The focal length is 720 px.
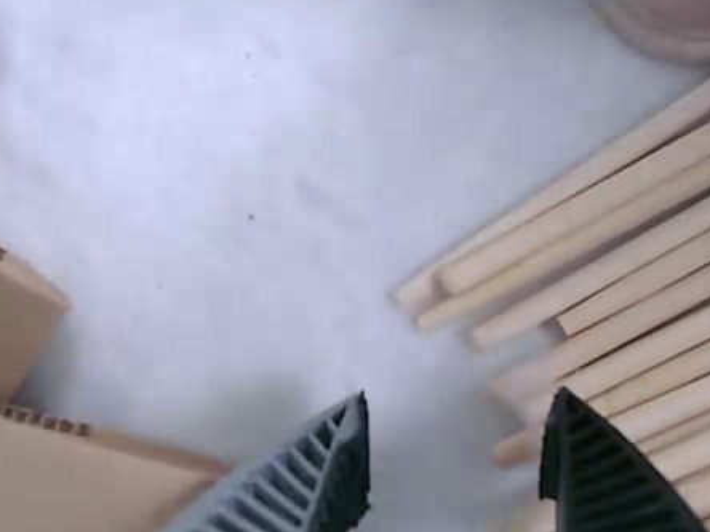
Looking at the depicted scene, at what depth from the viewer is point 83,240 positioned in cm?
19.2

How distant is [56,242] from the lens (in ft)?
0.634

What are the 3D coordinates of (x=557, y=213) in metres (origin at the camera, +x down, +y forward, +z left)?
(-0.012, 0.162, -0.046)

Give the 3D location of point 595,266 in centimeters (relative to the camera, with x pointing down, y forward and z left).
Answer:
(0.0, 15.9, -5.4)

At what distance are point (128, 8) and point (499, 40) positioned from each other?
0.324 feet

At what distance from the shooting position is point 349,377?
6.81 inches

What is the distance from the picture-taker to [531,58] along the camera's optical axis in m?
0.177

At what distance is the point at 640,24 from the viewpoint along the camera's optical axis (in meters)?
0.168

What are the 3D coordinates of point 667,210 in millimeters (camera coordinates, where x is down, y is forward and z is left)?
(-13, 158, -70)

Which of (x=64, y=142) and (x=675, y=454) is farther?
(x=64, y=142)

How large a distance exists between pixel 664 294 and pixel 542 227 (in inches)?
1.20

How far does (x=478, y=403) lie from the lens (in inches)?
6.55

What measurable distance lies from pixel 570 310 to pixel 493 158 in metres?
0.042

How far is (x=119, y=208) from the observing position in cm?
19.1

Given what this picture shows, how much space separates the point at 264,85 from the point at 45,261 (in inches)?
2.84

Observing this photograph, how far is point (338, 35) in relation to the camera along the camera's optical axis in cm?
18.7

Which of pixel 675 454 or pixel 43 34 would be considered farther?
pixel 43 34

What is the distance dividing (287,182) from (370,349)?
0.154 feet

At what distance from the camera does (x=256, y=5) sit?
0.634 ft

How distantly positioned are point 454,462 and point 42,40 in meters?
0.155
